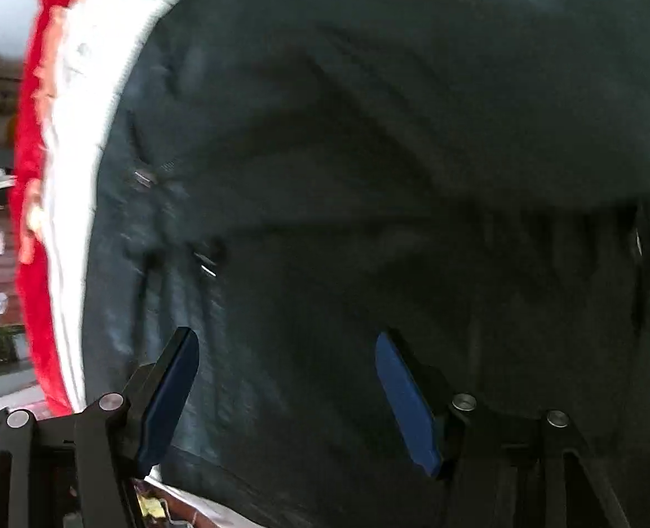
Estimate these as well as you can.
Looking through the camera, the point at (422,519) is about 180 millimeters away.
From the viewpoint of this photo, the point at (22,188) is 489 millimeters away.
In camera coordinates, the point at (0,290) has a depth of 1125 millimeters.
